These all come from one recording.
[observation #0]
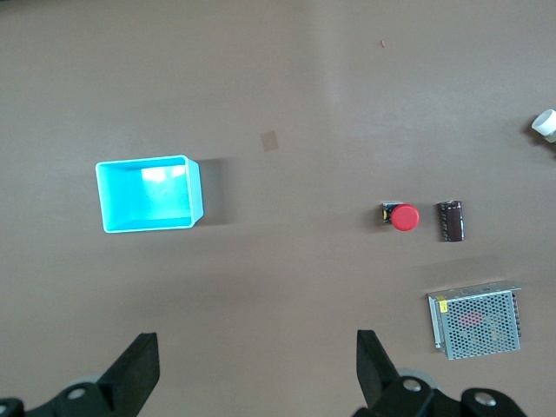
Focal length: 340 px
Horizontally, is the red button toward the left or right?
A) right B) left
A)
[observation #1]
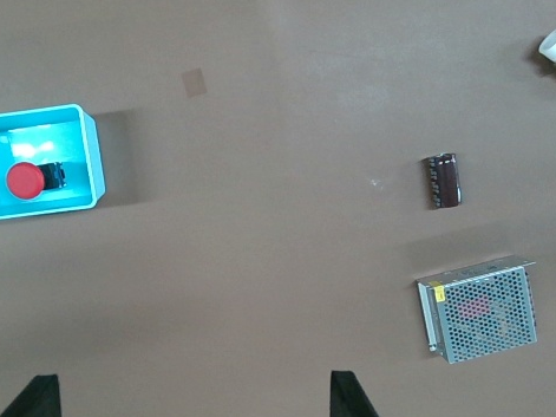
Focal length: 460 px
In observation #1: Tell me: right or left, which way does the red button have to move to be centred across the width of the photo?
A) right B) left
A)
